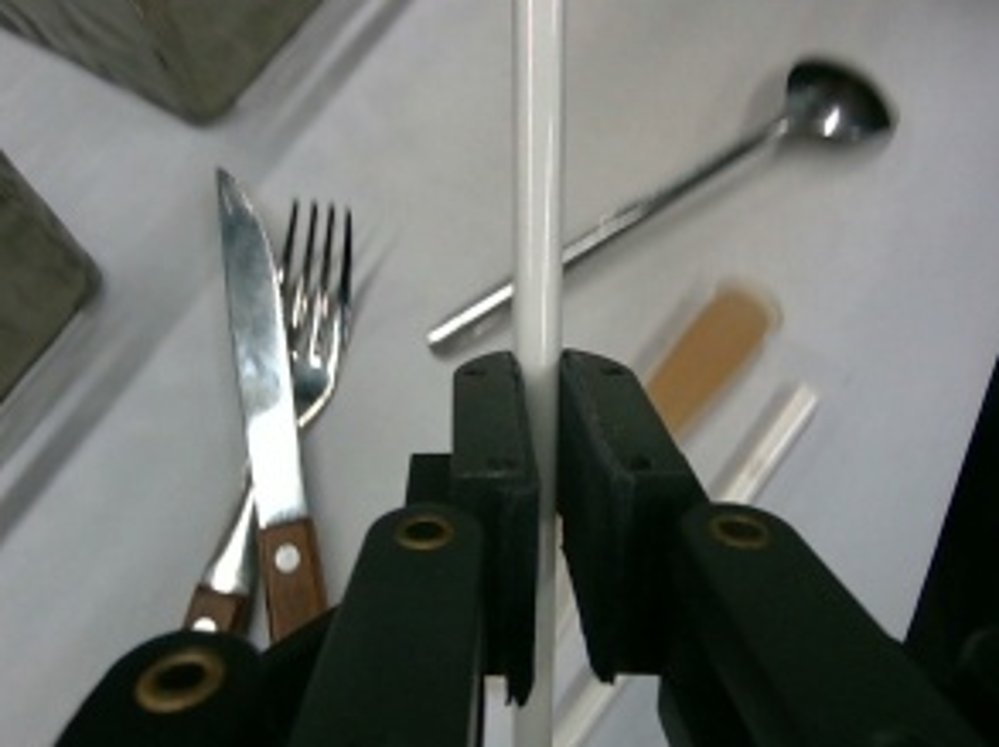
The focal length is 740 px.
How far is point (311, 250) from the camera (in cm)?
22.2
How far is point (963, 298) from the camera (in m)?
0.225
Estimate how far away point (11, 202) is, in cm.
16.9
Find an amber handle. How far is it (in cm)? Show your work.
Location: (288, 540)
Edge pixels: (264, 583), (321, 575)
Size in the image = sqrt((321 - 264)^2 + (583 - 575)^2) = 58 px
True size ≈ 1.4 cm
Depth = focal length * true size / size in the image = 740 * 1.4 / 58 = 17.9 cm
